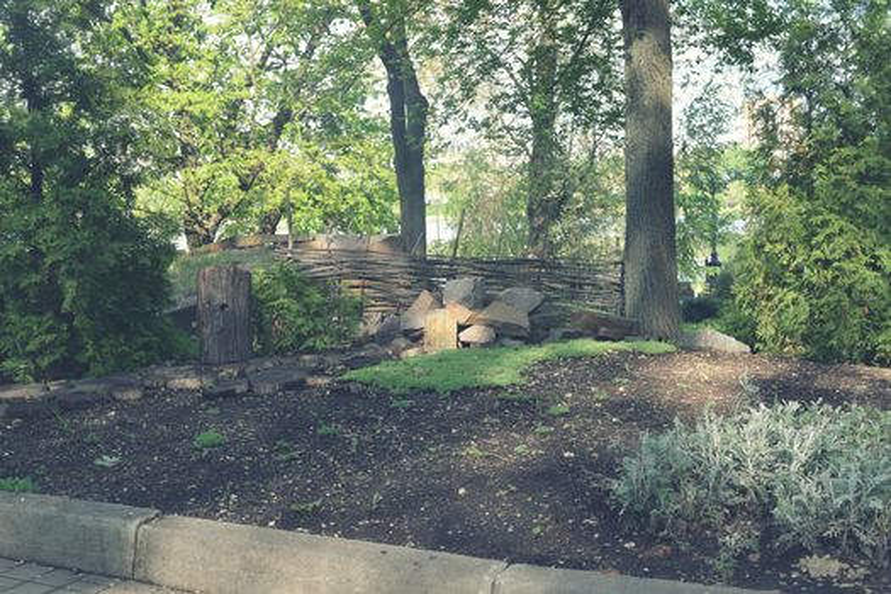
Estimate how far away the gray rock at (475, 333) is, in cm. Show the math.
Endpoints: (458, 335), (496, 335)
Physical span ~ 39.5 cm
Span in the image = 496 - 458 = 38 px
Focal length ~ 900 px
Distance from the camera = focal length * physical span / span in the image = 900 * 39.5 / 38 = 935.5 cm
